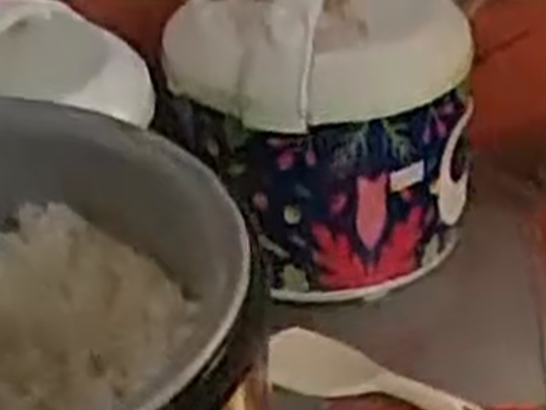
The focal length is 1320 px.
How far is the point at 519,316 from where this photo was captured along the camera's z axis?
1276 millimetres

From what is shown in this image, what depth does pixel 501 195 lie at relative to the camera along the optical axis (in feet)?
3.832

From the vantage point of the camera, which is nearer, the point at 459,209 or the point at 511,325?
the point at 459,209

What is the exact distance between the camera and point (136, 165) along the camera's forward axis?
0.729m

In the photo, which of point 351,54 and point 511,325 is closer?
point 351,54

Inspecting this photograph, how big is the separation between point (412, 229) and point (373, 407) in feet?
0.552

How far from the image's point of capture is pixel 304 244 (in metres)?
1.079

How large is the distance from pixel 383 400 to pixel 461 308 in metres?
0.239

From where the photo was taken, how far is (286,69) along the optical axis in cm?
119.5

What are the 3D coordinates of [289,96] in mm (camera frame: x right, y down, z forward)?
(15, -99, 1224)

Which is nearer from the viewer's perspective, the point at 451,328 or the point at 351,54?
the point at 351,54

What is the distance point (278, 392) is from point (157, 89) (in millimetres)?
252

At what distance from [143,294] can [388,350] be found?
1.832ft

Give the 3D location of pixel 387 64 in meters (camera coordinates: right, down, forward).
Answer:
(0.099, -0.121, 1.169)

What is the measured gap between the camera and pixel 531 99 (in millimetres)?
1213

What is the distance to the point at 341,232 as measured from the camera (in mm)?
1085

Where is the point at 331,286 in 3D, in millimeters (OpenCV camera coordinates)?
(50, 69, 1122)

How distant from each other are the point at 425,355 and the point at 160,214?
0.583m

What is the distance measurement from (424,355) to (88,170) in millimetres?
589

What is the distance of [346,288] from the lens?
1.128m

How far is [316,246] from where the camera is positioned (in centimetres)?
108.4
